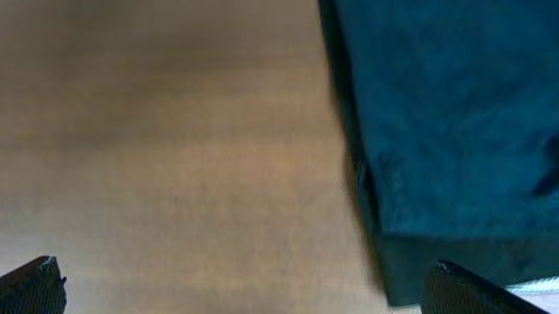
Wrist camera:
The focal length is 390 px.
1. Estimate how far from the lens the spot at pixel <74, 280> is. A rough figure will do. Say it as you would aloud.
Thirteen inches
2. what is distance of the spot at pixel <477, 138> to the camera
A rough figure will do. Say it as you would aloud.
Twelve inches
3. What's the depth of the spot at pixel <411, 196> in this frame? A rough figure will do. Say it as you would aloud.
Eleven inches
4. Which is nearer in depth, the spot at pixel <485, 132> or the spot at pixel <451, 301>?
The spot at pixel <451, 301>
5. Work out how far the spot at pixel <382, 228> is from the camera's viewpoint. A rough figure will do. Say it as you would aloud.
Eleven inches
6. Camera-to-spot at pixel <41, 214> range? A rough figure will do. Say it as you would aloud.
Fourteen inches
